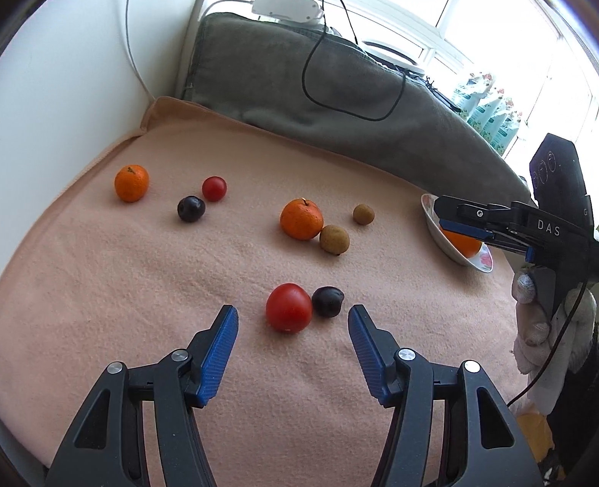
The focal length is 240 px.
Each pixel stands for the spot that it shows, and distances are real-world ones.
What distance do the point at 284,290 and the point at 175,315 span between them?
7.4 centimetres

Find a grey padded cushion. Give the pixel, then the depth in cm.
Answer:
(317, 86), 29.3 cm

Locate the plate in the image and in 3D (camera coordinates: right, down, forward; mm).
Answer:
(455,255), at (225, 15, 283)

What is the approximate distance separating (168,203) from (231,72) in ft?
0.819

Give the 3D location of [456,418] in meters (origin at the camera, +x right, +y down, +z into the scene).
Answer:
(0.053, 0.057, 0.048)

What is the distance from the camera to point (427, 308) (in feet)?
0.697

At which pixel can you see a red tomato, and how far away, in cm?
(288, 312), 14.0 cm

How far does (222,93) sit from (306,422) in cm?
42.4

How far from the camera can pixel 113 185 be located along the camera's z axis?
18.1 cm

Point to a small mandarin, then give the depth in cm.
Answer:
(132,182), 16.8 cm

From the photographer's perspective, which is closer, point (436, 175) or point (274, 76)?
point (274, 76)

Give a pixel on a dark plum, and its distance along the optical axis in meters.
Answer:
(327,301), 0.165 meters

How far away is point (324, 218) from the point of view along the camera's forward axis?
26.0cm

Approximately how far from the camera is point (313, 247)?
8.69 inches

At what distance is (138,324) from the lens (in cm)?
11.4

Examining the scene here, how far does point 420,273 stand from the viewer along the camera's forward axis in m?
0.255

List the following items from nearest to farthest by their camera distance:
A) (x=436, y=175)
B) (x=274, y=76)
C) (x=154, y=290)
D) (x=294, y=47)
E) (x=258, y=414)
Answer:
(x=258, y=414) → (x=154, y=290) → (x=294, y=47) → (x=274, y=76) → (x=436, y=175)

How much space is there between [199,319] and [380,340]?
4.31 inches

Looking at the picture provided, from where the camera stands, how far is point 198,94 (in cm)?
29.9

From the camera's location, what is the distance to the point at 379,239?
271 millimetres

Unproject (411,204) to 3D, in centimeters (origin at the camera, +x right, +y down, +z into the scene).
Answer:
(19.6, -7.0, 37.4)

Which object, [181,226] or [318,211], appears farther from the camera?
[318,211]

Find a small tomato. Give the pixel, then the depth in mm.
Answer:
(214, 188), 210 mm
